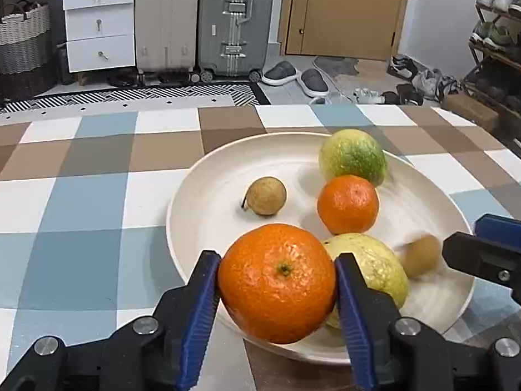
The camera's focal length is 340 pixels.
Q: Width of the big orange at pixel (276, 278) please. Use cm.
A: Approx. 3.6 centimetres.
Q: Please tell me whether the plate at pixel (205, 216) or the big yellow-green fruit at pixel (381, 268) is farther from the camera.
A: The plate.
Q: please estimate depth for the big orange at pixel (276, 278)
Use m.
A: Approx. 0.095 metres.
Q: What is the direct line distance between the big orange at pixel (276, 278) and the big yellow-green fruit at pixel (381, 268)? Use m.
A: Approx. 0.087 metres.
